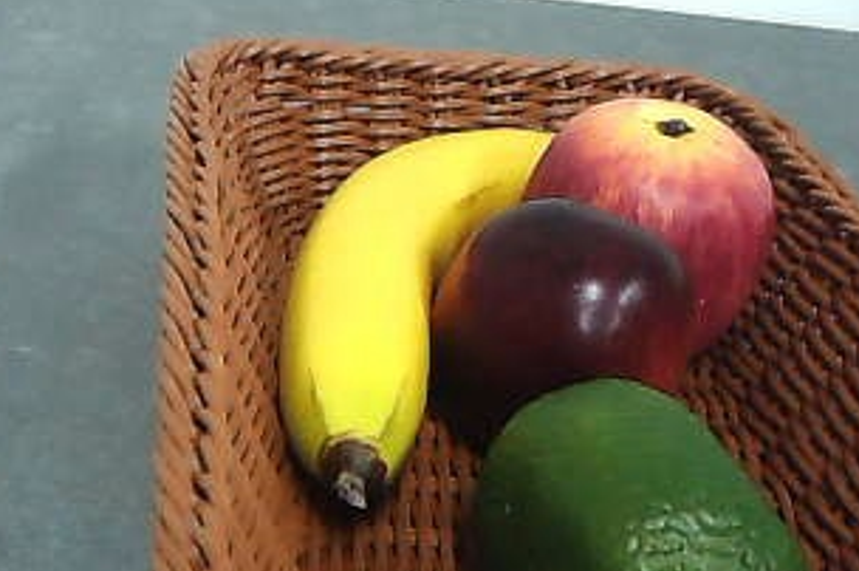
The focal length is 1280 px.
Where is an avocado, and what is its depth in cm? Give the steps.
Location: (640, 569)
Edges: (475, 529), (796, 544)
Apparent size = sqrt((796 - 475)**2 + (544 - 529)**2) = 321 px
Actual size ~ 6.3 cm
Distance = focal length * actual size / apparent size = 1280 * 6.3 / 321 = 25.1 cm
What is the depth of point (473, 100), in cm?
43.0
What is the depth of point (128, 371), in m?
0.366
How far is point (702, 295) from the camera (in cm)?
34.3
